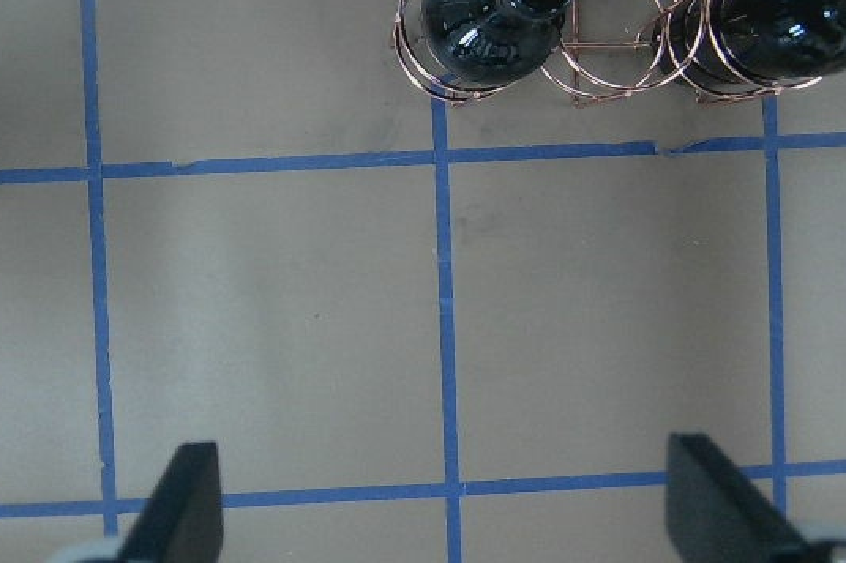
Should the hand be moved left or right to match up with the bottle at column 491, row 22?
Right.
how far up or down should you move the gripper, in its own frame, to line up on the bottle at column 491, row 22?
11.2 cm up.
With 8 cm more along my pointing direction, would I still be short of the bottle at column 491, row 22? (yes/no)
Yes.
